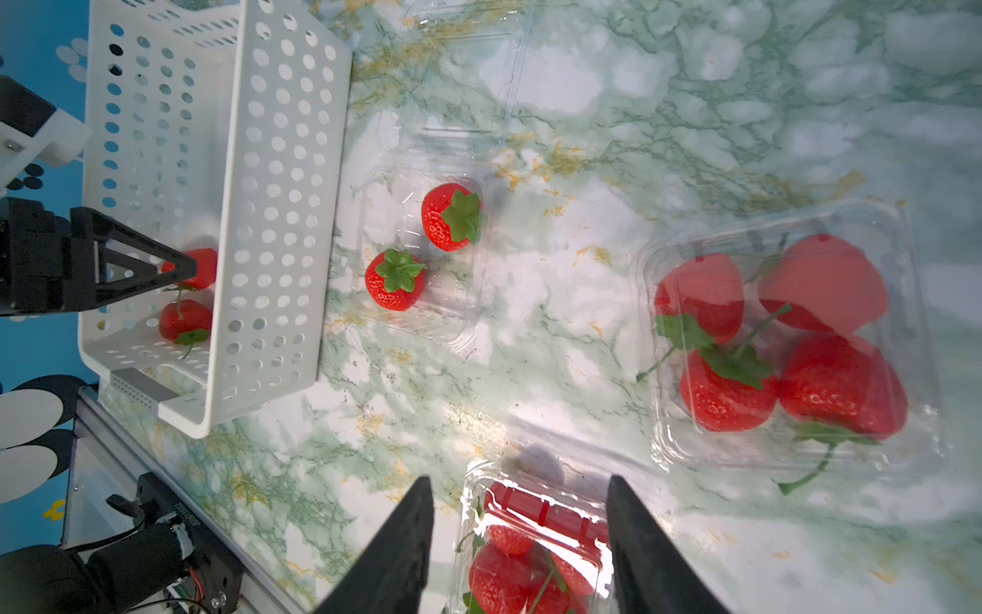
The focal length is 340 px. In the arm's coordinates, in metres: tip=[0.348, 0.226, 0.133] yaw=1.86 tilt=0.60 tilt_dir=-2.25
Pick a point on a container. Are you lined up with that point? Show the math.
Container: at (820, 276)
Where the gripper would land, going straight down: (584, 393)
Error right in the picture ≈ 0.101 m
Error up in the picture ≈ 0.062 m
Picture right, in the arm's axes = (cos(yaw), sin(yaw)) = (cos(1.86), sin(1.86)) = (-0.285, 0.958)
Picture up, in the arm's axes = (-sin(yaw), cos(yaw)) = (-0.958, -0.285)
Move = error right · picture right + error up · picture up = 0.101 · (-0.285, 0.958) + 0.062 · (-0.958, -0.285) = (-0.088, 0.079) m
Target = tip + move = (0.348, 0.226) + (-0.088, 0.079) = (0.260, 0.305) m
Distance to move = √((-0.088)² + 0.079²) = 0.118 m
Lined up (within 0.02 m)? 0.118 ≥ 0.02, so no
